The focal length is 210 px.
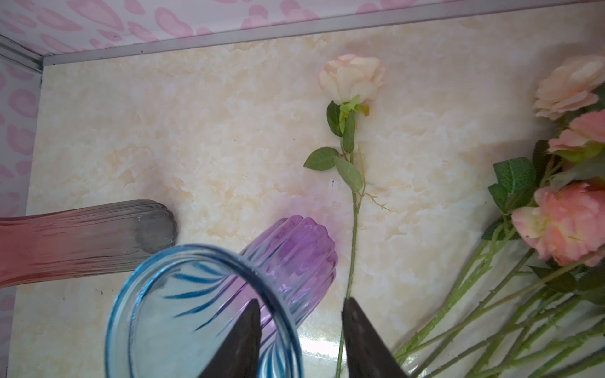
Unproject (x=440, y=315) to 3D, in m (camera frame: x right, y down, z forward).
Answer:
(0.165, 0.139, 0.249)

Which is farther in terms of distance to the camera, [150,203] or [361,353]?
[150,203]

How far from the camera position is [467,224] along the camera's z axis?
263mm

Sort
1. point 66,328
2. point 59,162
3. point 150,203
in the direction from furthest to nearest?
point 59,162 → point 66,328 → point 150,203

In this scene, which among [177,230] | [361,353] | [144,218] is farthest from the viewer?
[177,230]

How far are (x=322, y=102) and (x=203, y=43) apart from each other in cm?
24.1

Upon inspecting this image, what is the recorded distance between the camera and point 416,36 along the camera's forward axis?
0.291m

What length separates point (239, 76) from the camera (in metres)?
0.349

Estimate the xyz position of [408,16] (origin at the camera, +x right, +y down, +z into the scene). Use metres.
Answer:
(0.153, -0.230, 0.300)

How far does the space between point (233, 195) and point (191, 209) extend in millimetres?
80

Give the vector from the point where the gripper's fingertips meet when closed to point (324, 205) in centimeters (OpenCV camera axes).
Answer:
(3.5, -2.9, 21.0)

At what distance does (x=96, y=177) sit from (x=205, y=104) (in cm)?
26.3

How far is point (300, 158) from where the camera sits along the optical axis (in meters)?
0.317

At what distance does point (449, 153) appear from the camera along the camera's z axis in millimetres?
272

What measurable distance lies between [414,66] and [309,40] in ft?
0.513

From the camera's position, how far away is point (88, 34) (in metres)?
0.414

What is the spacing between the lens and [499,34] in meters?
0.268

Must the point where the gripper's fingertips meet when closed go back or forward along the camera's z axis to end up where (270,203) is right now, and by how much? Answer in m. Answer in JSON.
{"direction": "forward", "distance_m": 0.229}

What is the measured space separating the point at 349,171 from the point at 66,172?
0.555m

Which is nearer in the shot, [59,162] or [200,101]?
[200,101]

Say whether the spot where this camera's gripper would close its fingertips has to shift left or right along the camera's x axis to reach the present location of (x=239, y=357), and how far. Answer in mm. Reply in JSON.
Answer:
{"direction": "left", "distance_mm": 18}

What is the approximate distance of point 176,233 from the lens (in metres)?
0.355

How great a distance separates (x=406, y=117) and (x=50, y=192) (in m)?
0.679

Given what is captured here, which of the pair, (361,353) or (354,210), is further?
(354,210)

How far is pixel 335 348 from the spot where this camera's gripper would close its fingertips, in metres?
0.252

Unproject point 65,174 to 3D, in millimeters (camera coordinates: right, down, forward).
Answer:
(-475, -29, 426)

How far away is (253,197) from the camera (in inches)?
12.97
